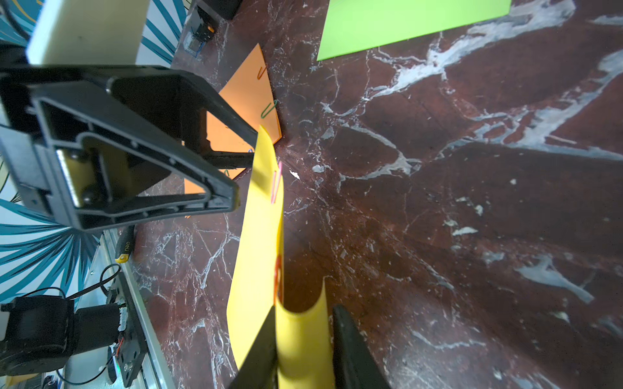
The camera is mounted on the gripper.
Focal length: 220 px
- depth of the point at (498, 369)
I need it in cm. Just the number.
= 11.5
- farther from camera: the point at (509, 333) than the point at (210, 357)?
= No
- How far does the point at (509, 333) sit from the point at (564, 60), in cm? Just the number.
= 14.0
